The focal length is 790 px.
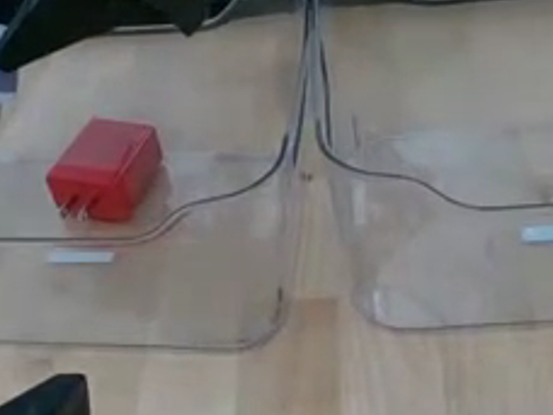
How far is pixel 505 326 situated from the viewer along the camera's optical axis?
1.228ft

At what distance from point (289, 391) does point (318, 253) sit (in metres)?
0.087

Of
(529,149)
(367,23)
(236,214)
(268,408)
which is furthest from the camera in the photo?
(367,23)

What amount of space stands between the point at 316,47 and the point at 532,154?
0.507 feet

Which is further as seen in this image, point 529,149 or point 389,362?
point 529,149

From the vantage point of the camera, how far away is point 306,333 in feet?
1.252

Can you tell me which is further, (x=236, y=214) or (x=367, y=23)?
(x=367, y=23)

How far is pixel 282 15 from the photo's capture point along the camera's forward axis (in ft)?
1.960

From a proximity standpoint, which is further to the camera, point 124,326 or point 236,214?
point 124,326

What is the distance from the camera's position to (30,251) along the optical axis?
1.103ft

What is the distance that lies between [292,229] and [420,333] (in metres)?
0.091

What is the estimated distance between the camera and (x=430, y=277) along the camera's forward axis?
0.350 meters

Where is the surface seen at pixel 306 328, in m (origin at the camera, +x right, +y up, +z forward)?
(0.015, -0.060, 0.384)

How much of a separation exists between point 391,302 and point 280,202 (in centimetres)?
8.2

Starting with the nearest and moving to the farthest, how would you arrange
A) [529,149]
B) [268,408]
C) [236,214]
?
[236,214] < [268,408] < [529,149]

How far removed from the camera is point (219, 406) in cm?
35.7

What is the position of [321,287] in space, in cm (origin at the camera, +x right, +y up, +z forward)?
(2.3, -4.2, 40.3)

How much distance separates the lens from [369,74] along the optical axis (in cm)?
53.3

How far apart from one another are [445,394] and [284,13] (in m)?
0.344

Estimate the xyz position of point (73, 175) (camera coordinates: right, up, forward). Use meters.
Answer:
(-0.114, 0.017, 0.442)

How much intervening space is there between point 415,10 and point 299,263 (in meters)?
0.257

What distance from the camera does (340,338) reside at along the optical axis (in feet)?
1.241

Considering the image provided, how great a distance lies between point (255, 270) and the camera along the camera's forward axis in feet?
1.136
